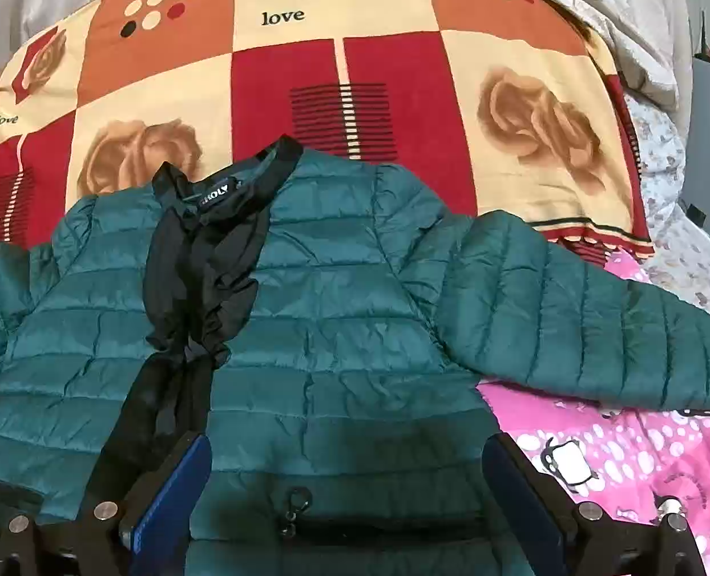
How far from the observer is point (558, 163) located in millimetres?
370

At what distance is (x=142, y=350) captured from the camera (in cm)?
24.6

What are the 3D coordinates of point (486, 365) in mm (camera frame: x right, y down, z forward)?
(103, 58, 256)

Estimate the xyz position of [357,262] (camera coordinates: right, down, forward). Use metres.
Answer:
(0.002, -0.023, 0.317)

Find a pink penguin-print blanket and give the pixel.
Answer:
(651, 475)

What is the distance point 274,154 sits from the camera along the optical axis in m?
0.36

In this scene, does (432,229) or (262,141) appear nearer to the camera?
(432,229)

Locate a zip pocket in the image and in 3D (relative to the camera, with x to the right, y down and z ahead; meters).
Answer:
[384,532], at (0.016, 0.121, 0.144)

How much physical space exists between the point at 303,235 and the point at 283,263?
3.2 centimetres

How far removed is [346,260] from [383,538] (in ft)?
0.75

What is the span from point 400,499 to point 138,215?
0.37 meters

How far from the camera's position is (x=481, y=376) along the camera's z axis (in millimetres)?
263

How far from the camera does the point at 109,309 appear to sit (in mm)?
270

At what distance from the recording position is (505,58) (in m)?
0.37

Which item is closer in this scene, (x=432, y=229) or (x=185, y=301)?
(x=185, y=301)

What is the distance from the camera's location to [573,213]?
36.0 centimetres

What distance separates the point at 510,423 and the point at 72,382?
0.35 m

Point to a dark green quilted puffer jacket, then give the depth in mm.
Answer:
(338, 345), 274 mm

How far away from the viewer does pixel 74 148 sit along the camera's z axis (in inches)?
14.36

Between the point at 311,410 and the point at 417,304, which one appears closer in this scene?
the point at 311,410
